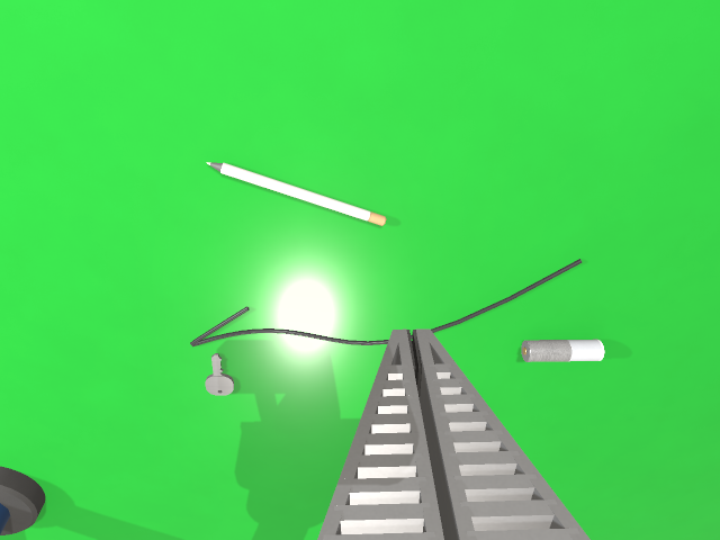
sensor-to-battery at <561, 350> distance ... 411 millimetres
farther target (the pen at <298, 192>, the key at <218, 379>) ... the key
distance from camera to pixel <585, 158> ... 335 millimetres
